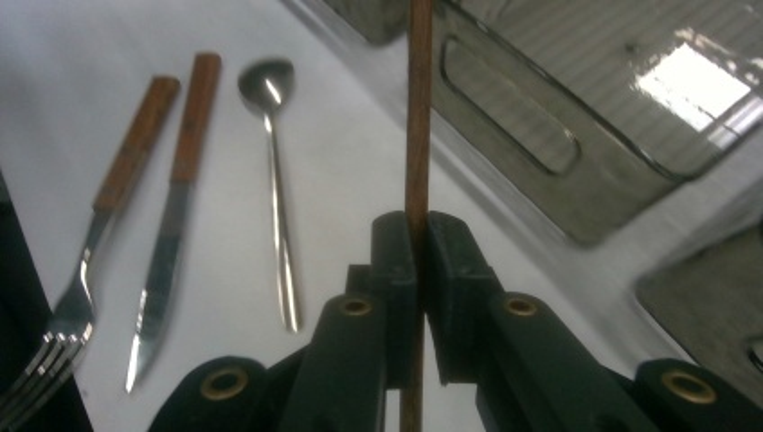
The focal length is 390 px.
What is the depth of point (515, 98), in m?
0.239
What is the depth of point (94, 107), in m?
0.254
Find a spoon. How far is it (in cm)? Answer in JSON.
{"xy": [265, 80], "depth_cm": 25.4}
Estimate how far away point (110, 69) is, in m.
0.267
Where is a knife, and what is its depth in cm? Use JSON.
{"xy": [161, 281], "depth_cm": 19.9}
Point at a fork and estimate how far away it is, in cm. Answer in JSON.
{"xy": [45, 373], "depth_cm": 18.6}
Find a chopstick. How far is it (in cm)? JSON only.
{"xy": [420, 20], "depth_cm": 8.3}
